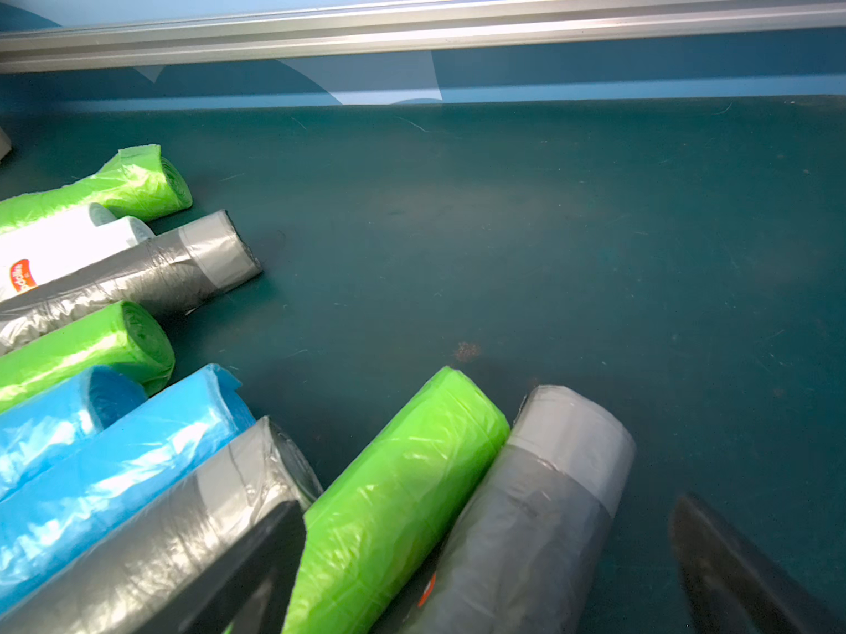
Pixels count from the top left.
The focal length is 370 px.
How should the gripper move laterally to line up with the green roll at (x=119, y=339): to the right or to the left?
Left

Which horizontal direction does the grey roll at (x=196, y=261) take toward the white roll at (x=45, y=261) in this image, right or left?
Left

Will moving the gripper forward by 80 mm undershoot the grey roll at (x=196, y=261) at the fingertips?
Yes

